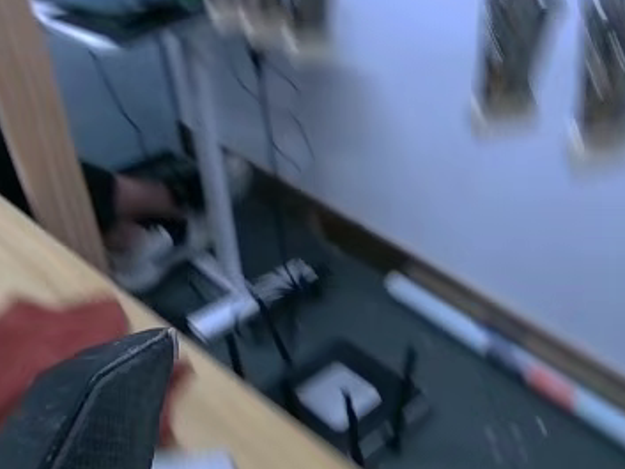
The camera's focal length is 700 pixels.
| distance camera to pixel (x=289, y=459) | 34.2 cm. |
| camera proximity pixel (x=117, y=296) vs pixel (x=257, y=466) | Pixel (x=257, y=466). |
| pixel (x=236, y=395) depth estimate | 38.1 cm. |
| pixel (x=98, y=356) depth value | 8.5 cm. |
| range to pixel (x=46, y=117) | 55.9 cm. |
| pixel (x=298, y=464) distance to camera | 33.9 cm. |
